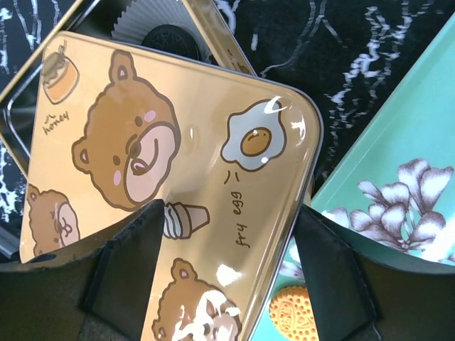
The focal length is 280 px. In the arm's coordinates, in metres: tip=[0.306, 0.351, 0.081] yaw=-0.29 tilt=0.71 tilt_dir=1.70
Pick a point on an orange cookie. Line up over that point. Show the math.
Orange cookie: at (289, 310)
Spot straight below the gripper: (227, 209)
Offset right in the image ≈ 0.029 m
Offset up in the image ≈ -0.105 m
Image right, in the arm's axes = (cos(yaw), sin(yaw)) = (cos(-0.29), sin(-0.29)) = (0.958, -0.286)
Image up, in the arm's axes = (-sin(yaw), cos(yaw)) = (0.286, 0.958)
Move = offset right × image right + offset up × image up = 0.029 × (0.958, -0.286) + (-0.105) × (0.286, 0.958) = (-0.002, -0.109) m
Target = tip + move = (0.306, 0.351) + (-0.002, -0.109) = (0.304, 0.242) m
Length of the move = √((-0.002)² + (-0.109)²) = 0.109 m
Lined up before the move (within 0.02 m)? 0.109 ≥ 0.02, so no
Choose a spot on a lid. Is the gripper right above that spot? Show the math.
Lid: at (147, 126)
Spot straight below the gripper: (227, 209)
Offset right in the image ≈ -0.043 m
Offset up in the image ≈ 0.043 m
Image right, in the arm's axes = (cos(yaw), sin(yaw)) = (cos(-0.29), sin(-0.29)) = (0.958, -0.286)
Image up, in the arm's axes = (-sin(yaw), cos(yaw)) = (0.286, 0.958)
Move = offset right × image right + offset up × image up = -0.043 × (0.958, -0.286) + 0.043 × (0.286, 0.958) = (-0.029, 0.053) m
Target = tip + move = (0.306, 0.351) + (-0.029, 0.053) = (0.277, 0.404) m
Length of the move = √((-0.029)² + 0.053²) = 0.060 m
Lined up (within 0.02 m)? 0.060 ≥ 0.02, so no
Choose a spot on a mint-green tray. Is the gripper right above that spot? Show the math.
Mint-green tray: at (405, 147)
Spot straight below the gripper: (227, 209)
Offset right in the image ≈ 0.095 m
Offset up in the image ≈ 0.028 m
Image right, in the arm's axes = (cos(yaw), sin(yaw)) = (cos(-0.29), sin(-0.29)) = (0.958, -0.286)
Image up, in the arm's axes = (-sin(yaw), cos(yaw)) = (0.286, 0.958)
Move = offset right × image right + offset up × image up = 0.095 × (0.958, -0.286) + 0.028 × (0.286, 0.958) = (0.099, 0.000) m
Target = tip + move = (0.306, 0.351) + (0.099, 0.000) = (0.405, 0.351) m
Length of the move = √(0.099² + 0.000²) = 0.099 m
Lined up (within 0.02 m)? 0.099 ≥ 0.02, so no
